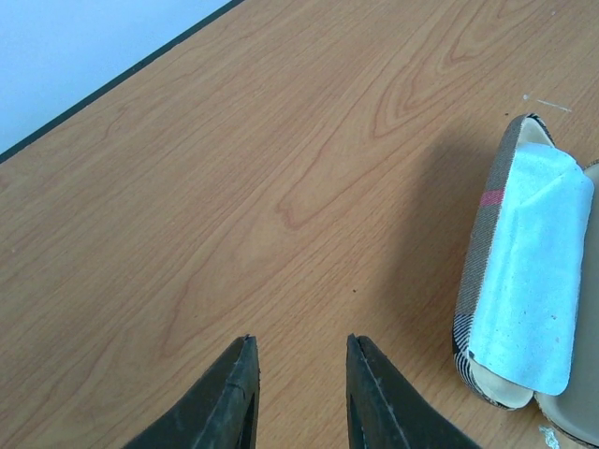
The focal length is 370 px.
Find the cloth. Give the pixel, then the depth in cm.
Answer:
(529, 282), 19.3 cm

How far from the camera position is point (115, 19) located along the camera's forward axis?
0.31 m

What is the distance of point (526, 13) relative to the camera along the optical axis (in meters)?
0.31

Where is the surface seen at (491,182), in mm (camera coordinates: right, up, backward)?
(101, 22, -187)

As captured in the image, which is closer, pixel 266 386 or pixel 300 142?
pixel 266 386

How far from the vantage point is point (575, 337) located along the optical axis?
0.18m

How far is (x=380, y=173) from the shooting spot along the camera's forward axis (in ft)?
0.82

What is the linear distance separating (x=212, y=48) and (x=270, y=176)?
149 millimetres

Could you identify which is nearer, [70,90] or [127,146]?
[127,146]

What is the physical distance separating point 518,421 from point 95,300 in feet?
0.80

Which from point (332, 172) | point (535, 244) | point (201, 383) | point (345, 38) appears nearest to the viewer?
point (201, 383)

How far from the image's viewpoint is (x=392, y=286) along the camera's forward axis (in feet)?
0.70

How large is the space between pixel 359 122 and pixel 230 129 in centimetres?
9.7

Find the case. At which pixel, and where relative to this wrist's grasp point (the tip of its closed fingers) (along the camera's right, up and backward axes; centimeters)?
(482, 282), offset (8.1, 1.0, -6.6)

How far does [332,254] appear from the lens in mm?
226

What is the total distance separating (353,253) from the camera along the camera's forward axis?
0.739 ft

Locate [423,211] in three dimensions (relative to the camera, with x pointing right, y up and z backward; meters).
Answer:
(0.081, 0.009, -0.233)

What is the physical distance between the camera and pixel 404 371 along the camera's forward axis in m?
0.19

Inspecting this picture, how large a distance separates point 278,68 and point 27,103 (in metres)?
0.21
